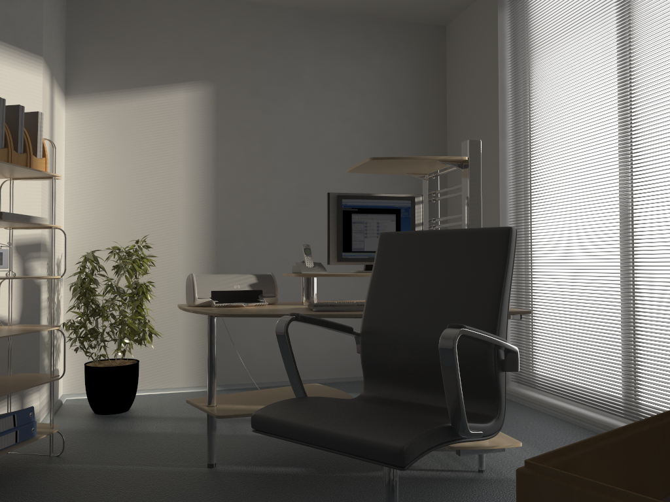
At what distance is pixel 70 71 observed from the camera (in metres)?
4.14

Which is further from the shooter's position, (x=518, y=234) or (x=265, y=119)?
(x=265, y=119)

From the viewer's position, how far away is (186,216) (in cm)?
434

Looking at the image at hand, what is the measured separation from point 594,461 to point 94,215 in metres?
4.32

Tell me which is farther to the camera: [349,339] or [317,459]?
[349,339]

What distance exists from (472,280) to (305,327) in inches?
116

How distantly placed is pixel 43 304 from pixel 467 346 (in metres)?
2.71

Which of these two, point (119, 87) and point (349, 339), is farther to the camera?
point (349, 339)

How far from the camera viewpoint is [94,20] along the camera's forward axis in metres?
4.19

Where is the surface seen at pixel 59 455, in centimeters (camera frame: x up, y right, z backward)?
(-100, -135, -283)

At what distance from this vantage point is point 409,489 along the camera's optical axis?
2.40 meters

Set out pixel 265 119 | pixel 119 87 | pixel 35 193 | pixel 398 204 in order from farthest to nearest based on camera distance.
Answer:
pixel 265 119 → pixel 119 87 → pixel 35 193 → pixel 398 204

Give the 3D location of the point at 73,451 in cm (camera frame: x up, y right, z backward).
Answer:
(-101, -131, -290)

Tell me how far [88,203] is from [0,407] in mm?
1618

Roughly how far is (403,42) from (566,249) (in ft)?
7.64

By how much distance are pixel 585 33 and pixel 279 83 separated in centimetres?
223

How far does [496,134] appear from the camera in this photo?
4226mm

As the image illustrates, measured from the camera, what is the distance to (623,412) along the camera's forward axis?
10.3ft

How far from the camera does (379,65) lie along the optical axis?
4.81 meters

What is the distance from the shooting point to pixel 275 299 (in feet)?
9.60

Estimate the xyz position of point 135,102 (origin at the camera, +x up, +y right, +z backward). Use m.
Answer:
(1.09, -1.46, -4.26)

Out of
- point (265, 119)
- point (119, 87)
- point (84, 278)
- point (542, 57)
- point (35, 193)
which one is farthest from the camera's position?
point (265, 119)

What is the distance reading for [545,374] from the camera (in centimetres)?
397
